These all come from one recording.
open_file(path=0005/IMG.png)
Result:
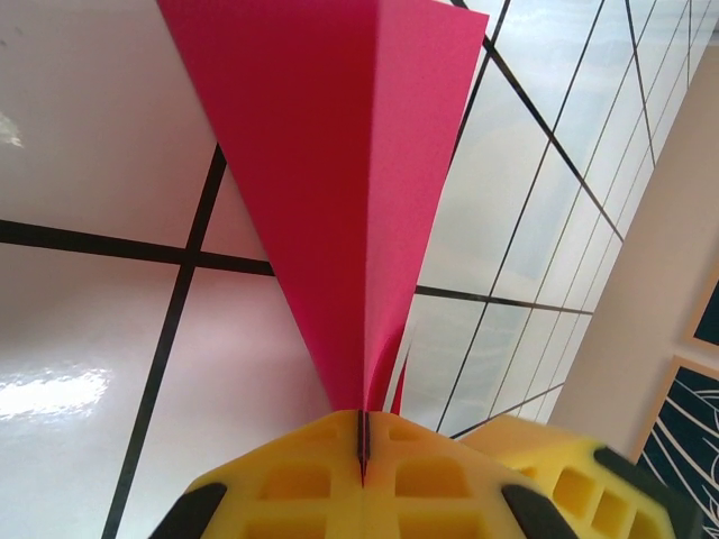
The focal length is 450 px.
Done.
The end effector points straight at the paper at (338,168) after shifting one centimetre left and four centimetres up.
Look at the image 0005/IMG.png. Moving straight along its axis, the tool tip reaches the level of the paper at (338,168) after five centimetres.
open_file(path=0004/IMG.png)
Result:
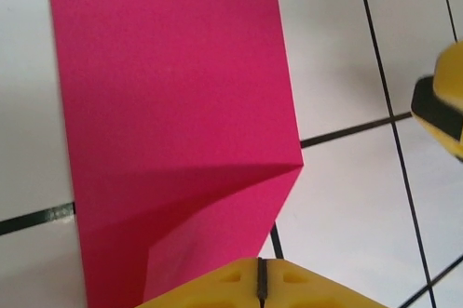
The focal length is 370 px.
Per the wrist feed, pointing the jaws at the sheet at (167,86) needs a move up.
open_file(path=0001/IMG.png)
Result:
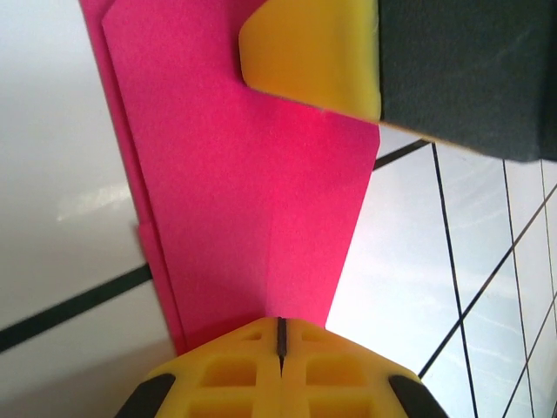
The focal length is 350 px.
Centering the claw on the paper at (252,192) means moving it one centimetre left and three centimetres up.
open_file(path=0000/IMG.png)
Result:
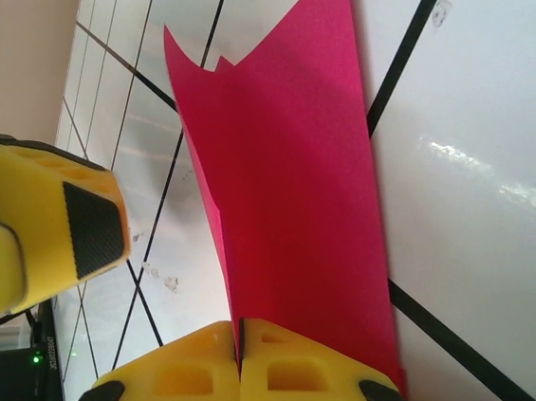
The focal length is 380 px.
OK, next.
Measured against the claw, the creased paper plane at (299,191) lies right.
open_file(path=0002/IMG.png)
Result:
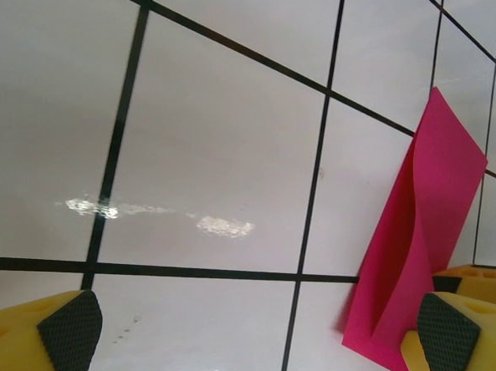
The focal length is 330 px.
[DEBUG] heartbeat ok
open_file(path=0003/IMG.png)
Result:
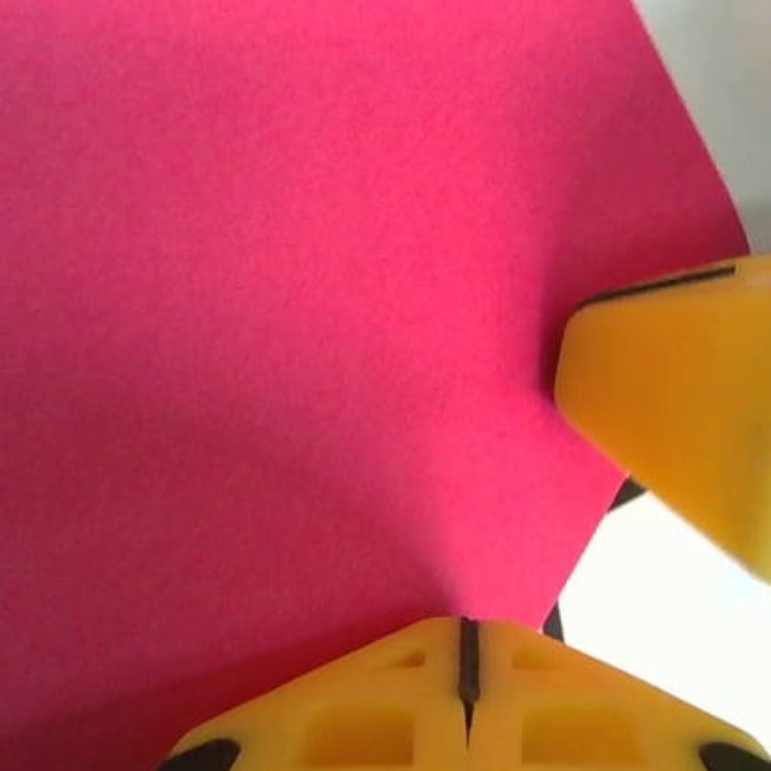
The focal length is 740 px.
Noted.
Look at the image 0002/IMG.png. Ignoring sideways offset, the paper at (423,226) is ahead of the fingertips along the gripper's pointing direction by thirteen centimetres.
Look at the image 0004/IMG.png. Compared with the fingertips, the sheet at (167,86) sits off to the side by three centimetres left.
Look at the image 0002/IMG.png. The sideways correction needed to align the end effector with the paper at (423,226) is twelve centimetres right.
